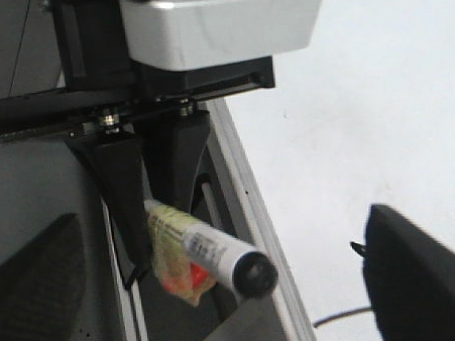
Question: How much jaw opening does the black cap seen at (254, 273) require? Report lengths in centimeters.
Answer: 1.5 cm

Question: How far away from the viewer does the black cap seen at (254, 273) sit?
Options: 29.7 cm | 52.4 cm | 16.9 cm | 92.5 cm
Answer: 16.9 cm

